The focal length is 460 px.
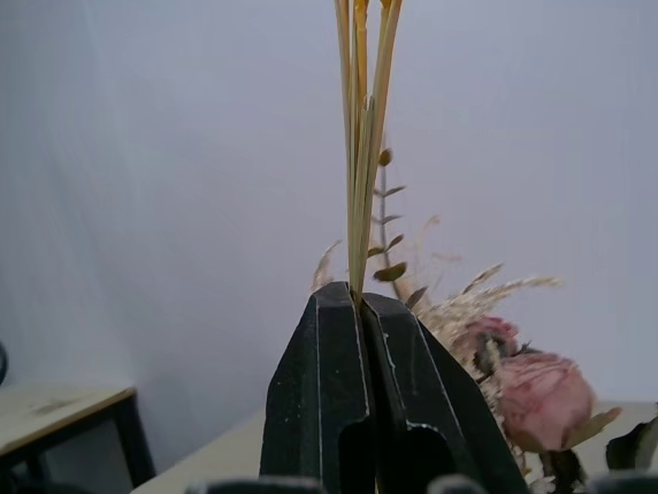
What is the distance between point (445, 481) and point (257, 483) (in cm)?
2.3

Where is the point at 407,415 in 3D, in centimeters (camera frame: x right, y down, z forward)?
(1.1, 2.3, 6.1)

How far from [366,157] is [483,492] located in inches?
2.32

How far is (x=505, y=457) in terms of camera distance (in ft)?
0.20

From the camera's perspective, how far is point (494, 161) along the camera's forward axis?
641mm

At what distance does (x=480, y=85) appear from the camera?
2.081ft

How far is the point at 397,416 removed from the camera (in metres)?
0.06

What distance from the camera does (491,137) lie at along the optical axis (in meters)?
0.64

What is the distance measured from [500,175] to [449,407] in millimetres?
630

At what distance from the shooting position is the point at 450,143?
663 millimetres

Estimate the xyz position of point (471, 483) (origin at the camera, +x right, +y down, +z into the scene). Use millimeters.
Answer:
(17, 28, 54)

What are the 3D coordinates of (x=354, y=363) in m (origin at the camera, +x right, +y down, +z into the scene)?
(0.004, 0.017, 0.067)

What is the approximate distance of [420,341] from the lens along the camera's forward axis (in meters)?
0.07

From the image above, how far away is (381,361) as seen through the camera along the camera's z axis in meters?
0.07

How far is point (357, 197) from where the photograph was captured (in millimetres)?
89
